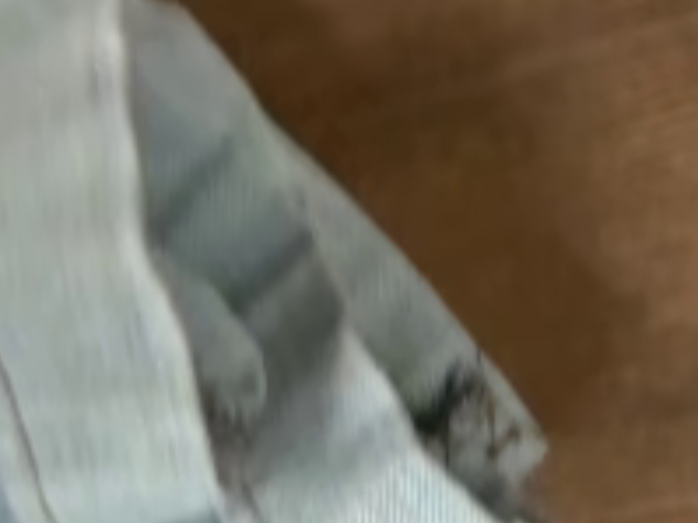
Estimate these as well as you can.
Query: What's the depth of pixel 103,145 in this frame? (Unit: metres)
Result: 0.153 metres.
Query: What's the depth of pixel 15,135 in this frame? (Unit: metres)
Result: 0.157 metres.
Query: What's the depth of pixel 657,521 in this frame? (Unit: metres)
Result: 0.178 metres.
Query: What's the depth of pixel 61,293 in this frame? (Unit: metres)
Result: 0.152 metres.
